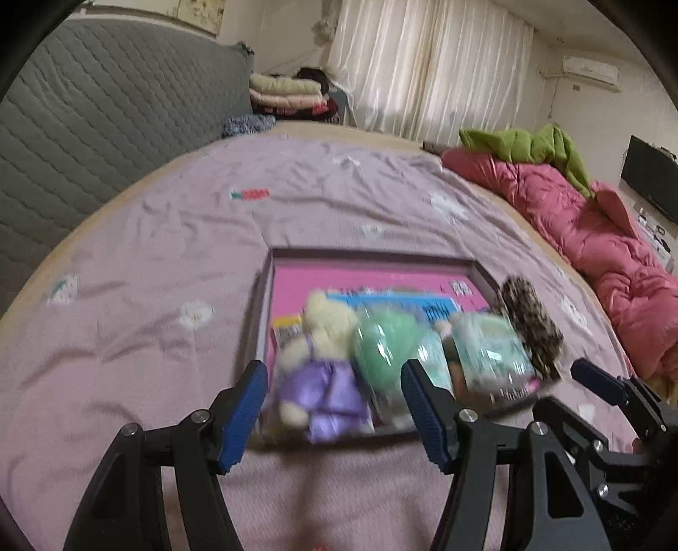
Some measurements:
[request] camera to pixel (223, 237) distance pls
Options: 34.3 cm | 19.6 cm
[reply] 34.3 cm
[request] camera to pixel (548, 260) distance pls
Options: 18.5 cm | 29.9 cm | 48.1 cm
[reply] 48.1 cm
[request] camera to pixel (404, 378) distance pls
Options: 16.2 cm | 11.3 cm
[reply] 11.3 cm
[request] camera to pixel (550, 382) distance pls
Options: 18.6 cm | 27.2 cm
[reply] 18.6 cm
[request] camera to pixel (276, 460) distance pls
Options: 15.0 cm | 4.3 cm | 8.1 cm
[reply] 15.0 cm
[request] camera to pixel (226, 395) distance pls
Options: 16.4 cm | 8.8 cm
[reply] 8.8 cm
